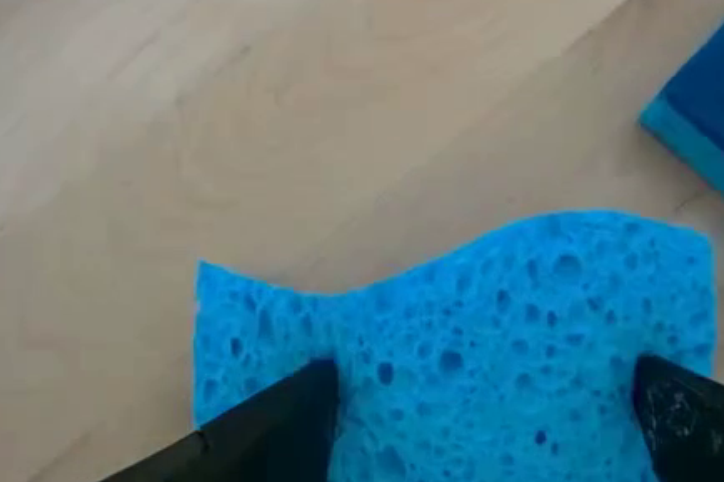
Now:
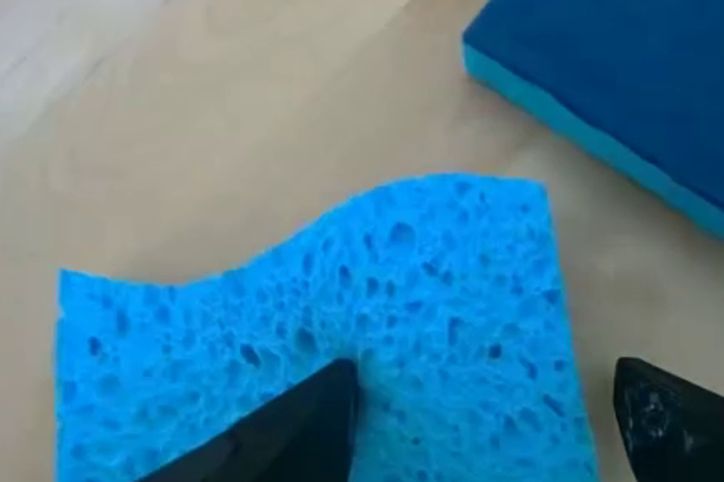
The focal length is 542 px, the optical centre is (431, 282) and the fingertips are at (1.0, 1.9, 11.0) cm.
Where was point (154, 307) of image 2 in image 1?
[297, 314]
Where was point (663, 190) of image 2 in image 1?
out of view
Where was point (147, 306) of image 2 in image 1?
[291, 311]
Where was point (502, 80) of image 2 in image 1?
[689, 139]
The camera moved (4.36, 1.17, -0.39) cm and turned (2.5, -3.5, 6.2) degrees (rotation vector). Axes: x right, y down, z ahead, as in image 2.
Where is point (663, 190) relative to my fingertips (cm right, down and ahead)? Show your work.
Same point in image 1: out of view, so can't triangulate
Estimated depth ≈ 11.1 cm
Right of the camera = (x - centre x) × depth / focal length = (663 - 431) × 11.1 / 542 = 4.8 cm
Down from the camera = (y - centre y) × depth / focal length = (190 - 282) × 11.1 / 542 = -1.9 cm
From the fingertips = (right, down, depth) - fingertips = (4.8, -1.9, 11.1) - (1.0, 1.9, 11.0) = (3.8, -3.8, 0.1) cm
If I closed now, would that point be between the fingertips? no
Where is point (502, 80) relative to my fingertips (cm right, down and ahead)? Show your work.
Same point in image 1: (689, 139)
Lens distortion: small
Without the rotation = (689, 139) rotated by (-2.5, 3.5, -6.2) degrees = (711, 131)
Parallax in x = 711 - 502 = 209 px
Pixels from centre = 711 - 431 = 280 px
Depth = (focal length × move right - pixels from centre × move ahead) / parallax = (542 × 4.36 - 280 × (-0.39)) / 209 = (2363.12 - (-109.2)) / 209 = 2472.32 / 209 = 11.8 cm
Right of the camera = (x - centre x) × depth / focal length = (502 - 431) × 11.8 / 542 = 1.5 cm
Down from the camera = (y - centre y) × depth / focal length = (80 - 282) × 11.8 / 542 = -4.4 cm
From the fingertips = (right, down, depth) - fingertips = (1.5, -4.4, 11.8) - (1.0, 1.9, 11.0) = (0.5, -6.3, 0.8) cm
If I closed now, would that point be between the fingertips? no
